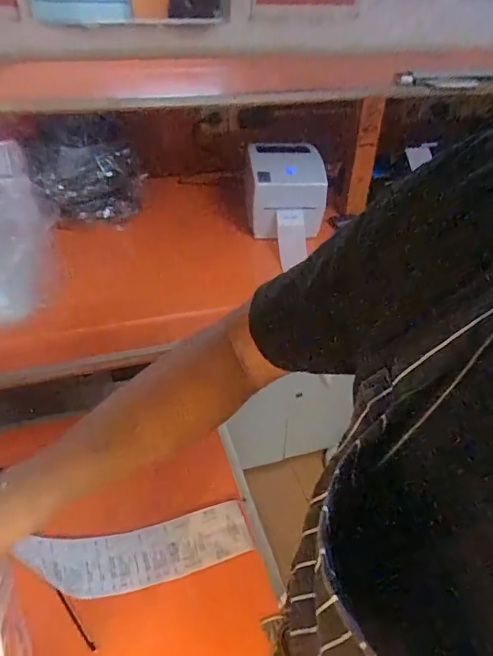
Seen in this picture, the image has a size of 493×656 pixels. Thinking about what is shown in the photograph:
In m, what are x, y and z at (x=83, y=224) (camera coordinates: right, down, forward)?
(-0.396, -0.251, 1.157)

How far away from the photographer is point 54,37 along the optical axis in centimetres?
115.6

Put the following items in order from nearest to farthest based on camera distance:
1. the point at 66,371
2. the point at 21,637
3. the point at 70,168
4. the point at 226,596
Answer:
1. the point at 21,637
2. the point at 226,596
3. the point at 66,371
4. the point at 70,168

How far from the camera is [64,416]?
2.799 feet

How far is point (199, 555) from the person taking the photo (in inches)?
25.11

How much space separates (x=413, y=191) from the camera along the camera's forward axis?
50.06 inches

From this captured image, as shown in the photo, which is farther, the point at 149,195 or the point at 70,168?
the point at 149,195

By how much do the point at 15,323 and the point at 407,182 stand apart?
1.004 m

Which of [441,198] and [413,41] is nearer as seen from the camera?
[441,198]

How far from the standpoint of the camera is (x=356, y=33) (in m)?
1.389

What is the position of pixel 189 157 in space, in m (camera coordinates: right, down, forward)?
(-0.164, -0.489, 1.360)

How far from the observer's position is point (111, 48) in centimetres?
123.0

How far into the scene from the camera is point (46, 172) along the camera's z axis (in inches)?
41.44

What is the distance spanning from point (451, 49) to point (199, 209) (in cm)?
98.1

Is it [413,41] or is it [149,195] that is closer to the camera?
[149,195]

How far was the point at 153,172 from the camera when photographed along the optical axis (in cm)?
129.2

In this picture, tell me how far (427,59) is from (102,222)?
1170 millimetres

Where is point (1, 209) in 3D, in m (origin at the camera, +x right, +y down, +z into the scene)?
(-0.534, -0.259, 1.037)

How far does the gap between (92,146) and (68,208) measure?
0.150 meters

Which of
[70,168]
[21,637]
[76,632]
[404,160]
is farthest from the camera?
[404,160]

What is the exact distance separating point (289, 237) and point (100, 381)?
1.836 feet

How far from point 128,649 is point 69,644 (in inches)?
2.75

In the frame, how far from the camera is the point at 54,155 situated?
105.2 centimetres
